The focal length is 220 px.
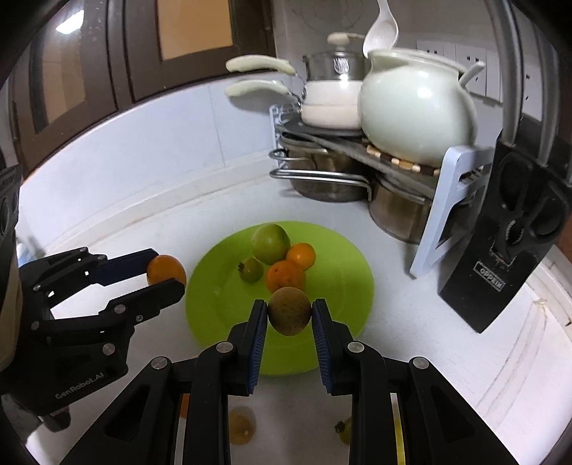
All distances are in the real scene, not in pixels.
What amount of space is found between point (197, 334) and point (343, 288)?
16.9 centimetres

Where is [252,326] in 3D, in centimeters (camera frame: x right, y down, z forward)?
(-1.6, 3.6, 9.4)

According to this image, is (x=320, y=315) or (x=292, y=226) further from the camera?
(x=292, y=226)

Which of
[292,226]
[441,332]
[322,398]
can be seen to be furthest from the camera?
[292,226]

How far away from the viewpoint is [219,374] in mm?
63

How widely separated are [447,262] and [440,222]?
0.132 m

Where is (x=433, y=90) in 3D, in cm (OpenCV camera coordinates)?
(13.7, -14.9, 13.6)

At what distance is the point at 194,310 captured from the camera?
22.9 centimetres

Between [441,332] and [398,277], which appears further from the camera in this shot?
[398,277]

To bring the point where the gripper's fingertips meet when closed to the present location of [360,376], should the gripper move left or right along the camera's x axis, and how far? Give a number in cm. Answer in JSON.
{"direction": "right", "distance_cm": 2.3}

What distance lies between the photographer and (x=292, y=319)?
0.115 meters

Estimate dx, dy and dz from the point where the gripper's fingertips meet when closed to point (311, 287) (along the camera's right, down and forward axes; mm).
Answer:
(26, 13, 128)

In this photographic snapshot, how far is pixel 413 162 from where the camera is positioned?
0.207 meters

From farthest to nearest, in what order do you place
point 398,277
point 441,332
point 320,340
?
point 398,277 > point 441,332 > point 320,340

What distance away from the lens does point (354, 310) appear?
0.215 metres

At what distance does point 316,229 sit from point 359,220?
93 millimetres

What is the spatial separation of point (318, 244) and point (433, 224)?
15.6cm

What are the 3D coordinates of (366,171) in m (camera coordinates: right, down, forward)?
(0.132, -0.127, 0.347)

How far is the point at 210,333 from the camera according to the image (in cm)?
20.9

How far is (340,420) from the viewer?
14.6cm

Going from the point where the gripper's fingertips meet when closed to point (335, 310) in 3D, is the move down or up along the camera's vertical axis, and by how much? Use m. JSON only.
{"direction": "down", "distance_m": 0.032}

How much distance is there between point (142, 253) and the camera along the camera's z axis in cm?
14.1

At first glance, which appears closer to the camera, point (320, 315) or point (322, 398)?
point (320, 315)

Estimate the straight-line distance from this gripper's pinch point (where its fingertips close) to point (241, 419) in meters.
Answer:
0.114

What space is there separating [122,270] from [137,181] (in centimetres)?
37.8

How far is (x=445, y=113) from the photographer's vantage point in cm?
14.3

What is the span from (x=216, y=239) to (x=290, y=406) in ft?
0.897
